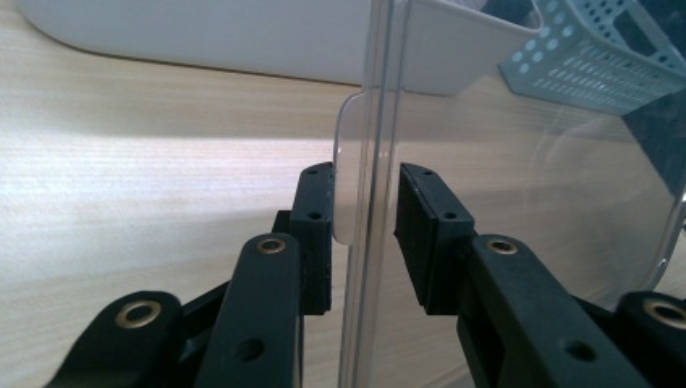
point (193, 160) vs point (275, 254) nearer - point (275, 254)
range delta point (31, 228) minus point (414, 202) - 3.4 cm
Euclidean distance point (220, 199) to point (31, 228) - 6.8 cm
point (220, 199) depth estimate - 16.4 cm
